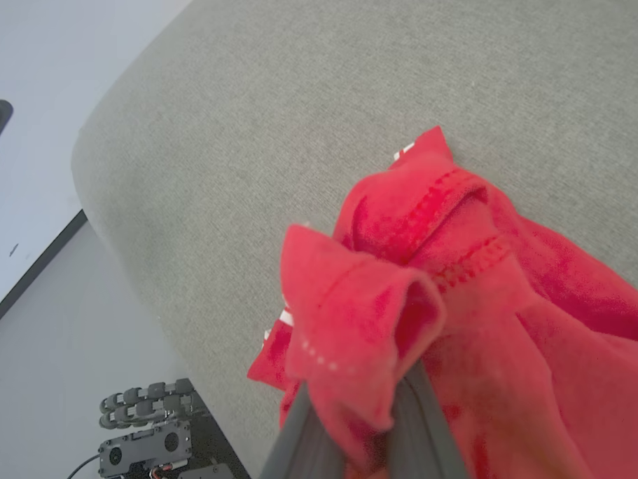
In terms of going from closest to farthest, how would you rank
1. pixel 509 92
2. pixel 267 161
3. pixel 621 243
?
1. pixel 621 243
2. pixel 509 92
3. pixel 267 161

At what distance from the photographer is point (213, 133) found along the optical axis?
1.097 ft

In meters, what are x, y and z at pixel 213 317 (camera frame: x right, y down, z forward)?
(-0.081, 0.061, 0.283)

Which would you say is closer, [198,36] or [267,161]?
[267,161]

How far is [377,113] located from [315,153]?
5.6 cm

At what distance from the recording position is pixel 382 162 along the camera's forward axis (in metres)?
0.24

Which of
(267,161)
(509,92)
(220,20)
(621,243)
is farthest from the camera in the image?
(220,20)

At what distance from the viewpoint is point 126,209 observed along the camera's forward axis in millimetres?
377

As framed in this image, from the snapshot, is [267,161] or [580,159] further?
[267,161]

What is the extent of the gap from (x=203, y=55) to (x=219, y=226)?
8.38 inches

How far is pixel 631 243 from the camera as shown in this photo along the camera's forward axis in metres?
0.16

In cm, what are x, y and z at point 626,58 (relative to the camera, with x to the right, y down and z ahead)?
(19.9, -11.8, 19.7)

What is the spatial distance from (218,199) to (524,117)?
24.2cm

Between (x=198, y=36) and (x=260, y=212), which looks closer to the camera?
(x=260, y=212)

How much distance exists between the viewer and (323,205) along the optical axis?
253 millimetres

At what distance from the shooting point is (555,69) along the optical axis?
21.2 cm

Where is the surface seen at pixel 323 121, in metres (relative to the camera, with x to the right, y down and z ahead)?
(0.004, -0.093, 0.277)

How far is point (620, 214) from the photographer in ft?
0.55

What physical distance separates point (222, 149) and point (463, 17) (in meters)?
0.23

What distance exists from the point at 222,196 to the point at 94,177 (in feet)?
0.71

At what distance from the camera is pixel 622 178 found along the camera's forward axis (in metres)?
0.17

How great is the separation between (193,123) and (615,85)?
0.35 m

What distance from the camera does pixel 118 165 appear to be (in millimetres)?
402
